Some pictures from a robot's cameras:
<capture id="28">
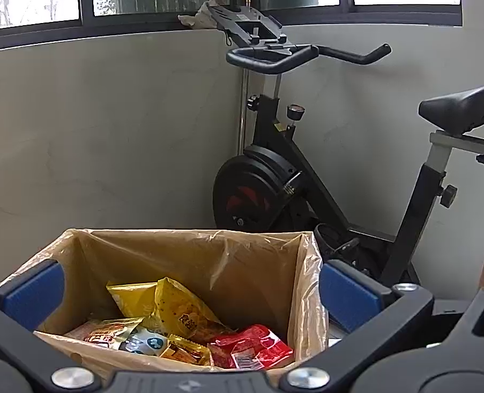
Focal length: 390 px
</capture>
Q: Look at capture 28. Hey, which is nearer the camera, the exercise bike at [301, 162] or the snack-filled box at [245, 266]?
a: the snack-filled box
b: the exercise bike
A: a: the snack-filled box
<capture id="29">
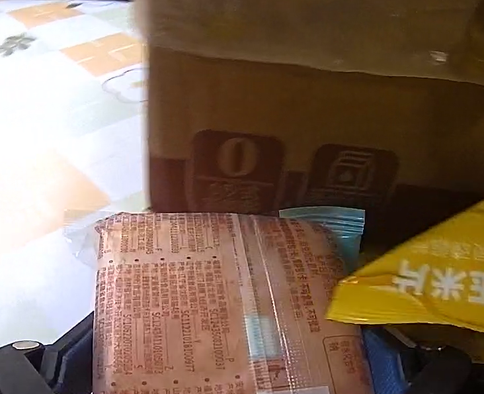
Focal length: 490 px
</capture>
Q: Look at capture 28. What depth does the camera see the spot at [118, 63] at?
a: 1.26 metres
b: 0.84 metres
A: a: 1.26 metres
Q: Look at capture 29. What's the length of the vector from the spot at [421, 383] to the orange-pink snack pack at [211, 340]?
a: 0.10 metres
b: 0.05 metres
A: b: 0.05 metres
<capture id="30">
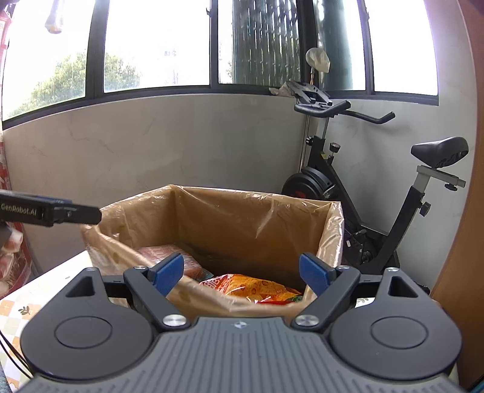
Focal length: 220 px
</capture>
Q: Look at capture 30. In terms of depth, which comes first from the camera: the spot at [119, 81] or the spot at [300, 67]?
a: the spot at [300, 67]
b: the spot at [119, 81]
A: b: the spot at [119, 81]
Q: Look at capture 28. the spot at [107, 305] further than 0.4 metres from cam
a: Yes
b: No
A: a: Yes
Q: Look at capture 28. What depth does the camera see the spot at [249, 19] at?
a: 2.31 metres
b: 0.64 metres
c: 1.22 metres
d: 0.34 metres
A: c: 1.22 metres
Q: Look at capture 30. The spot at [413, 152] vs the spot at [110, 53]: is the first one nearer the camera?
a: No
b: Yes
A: b: Yes
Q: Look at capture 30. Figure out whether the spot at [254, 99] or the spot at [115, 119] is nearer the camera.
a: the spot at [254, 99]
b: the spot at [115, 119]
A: b: the spot at [115, 119]
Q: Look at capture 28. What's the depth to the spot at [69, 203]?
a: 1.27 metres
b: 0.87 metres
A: a: 1.27 metres
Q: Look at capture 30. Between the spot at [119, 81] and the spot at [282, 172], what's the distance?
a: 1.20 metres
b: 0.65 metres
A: a: 1.20 metres
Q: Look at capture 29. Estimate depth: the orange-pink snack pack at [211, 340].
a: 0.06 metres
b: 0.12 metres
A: b: 0.12 metres
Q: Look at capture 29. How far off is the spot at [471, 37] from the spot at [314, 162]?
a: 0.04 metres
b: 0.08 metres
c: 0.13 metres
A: b: 0.08 metres
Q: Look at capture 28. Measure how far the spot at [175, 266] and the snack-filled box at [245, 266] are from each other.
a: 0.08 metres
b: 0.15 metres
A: a: 0.08 metres
